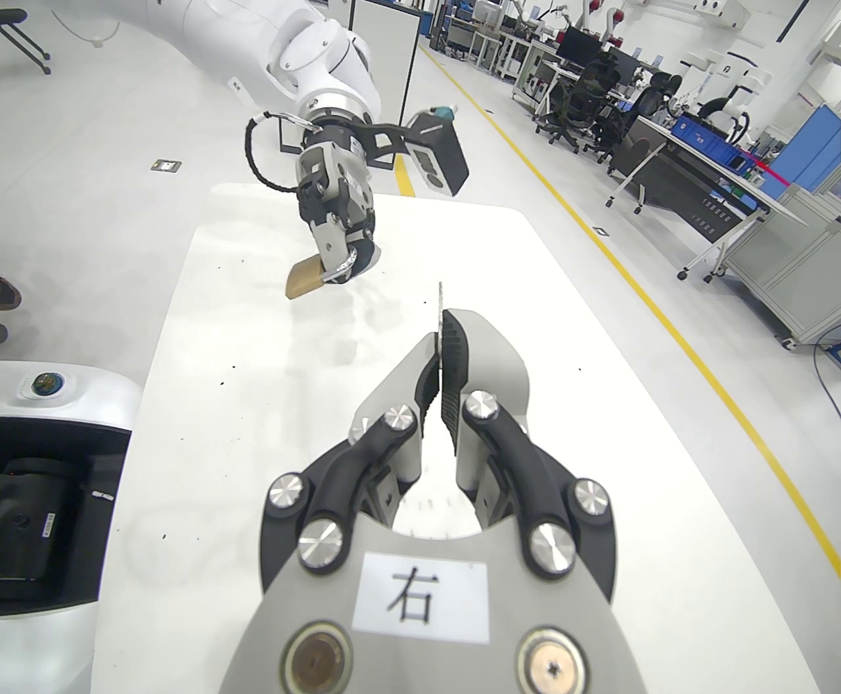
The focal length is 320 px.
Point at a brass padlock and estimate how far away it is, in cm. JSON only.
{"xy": [303, 278], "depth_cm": 26.3}
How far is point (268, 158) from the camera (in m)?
1.966
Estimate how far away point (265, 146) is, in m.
2.054
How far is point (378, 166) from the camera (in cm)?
228.2
